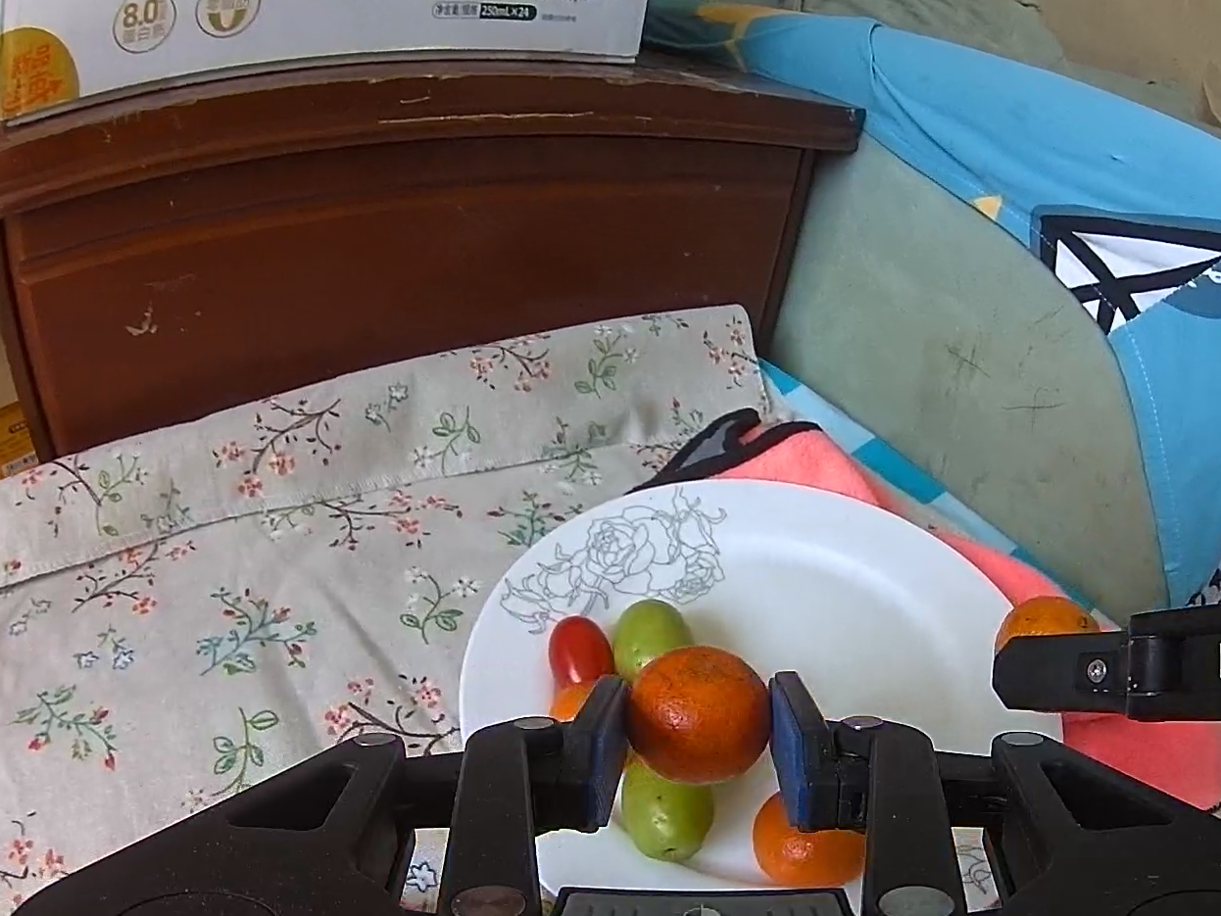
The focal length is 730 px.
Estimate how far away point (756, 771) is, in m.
0.22
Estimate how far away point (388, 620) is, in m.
0.25
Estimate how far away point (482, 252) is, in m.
0.33
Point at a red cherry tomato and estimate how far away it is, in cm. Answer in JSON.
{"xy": [581, 653], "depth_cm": 22.8}
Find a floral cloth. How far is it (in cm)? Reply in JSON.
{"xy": [162, 618], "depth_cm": 22.2}
